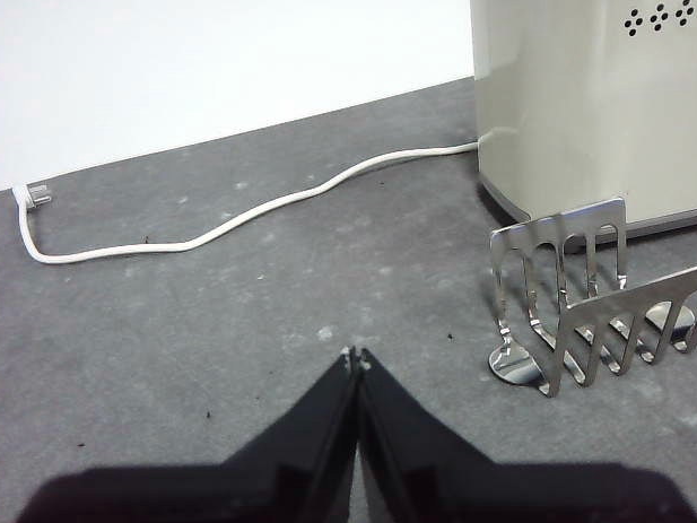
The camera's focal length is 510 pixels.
Camera-to-pixel (510, 29) range? Answer in cm. Return JSON.
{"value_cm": 30.1}
Camera-to-pixel (644, 78) range? Answer in cm. Return JSON.
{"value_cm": 27.3}
Camera-to-pixel (325, 153) range? Answer in cm. Return JSON.
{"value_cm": 59.6}
Camera-to-pixel (203, 60) range? Answer in cm. Return JSON.
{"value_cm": 67.2}
Camera-to-pixel (634, 12) range? Answer in cm. Return JSON.
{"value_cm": 25.6}
